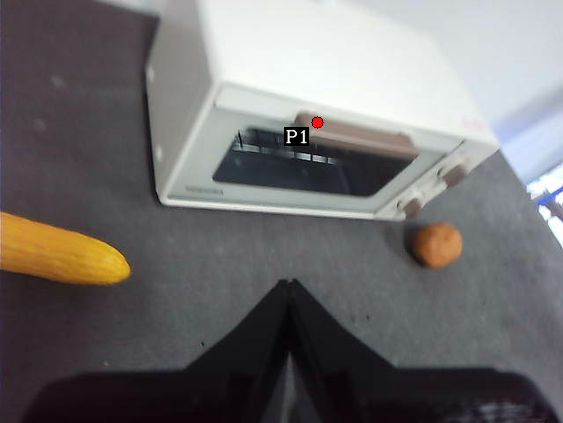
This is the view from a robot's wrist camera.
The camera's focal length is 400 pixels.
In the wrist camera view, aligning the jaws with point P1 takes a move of 0.9 inches right and 0.9 inches up.
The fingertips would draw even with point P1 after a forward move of 9.7 inches.
